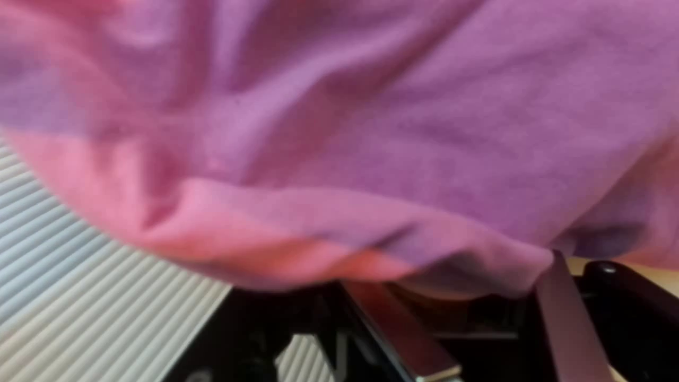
Which is nearer to the camera, would you say: the point at (58, 341) or the point at (242, 312)?
[A] the point at (58, 341)
[B] the point at (242, 312)
-> B
please estimate depth for the point at (81, 302)
[A] 3.3 inches
[B] 10.8 inches
[C] 4.9 inches
[D] 7.3 inches
-> D
Is the point at (60, 314) less than 10 inches from the camera?
[A] Yes
[B] No
-> A
Along the viewing direction, how far away is the point at (510, 365)?
[A] 3.3 inches
[B] 5.1 inches
[C] 2.2 inches
[D] 7.8 inches
-> A
The point at (589, 347) is how far from the camera?
[A] 11.2 inches
[B] 4.7 inches
[C] 3.0 inches
[D] 7.2 inches
-> C
Give an estimate of the distance between the point at (510, 365) and the point at (62, 350).
[A] 7.2 inches
[B] 20.7 inches
[C] 12.2 inches
[D] 4.3 inches
-> A
Has the point at (62, 350) got more than 3 inches of space between it and the camera?
[A] No
[B] Yes
-> B
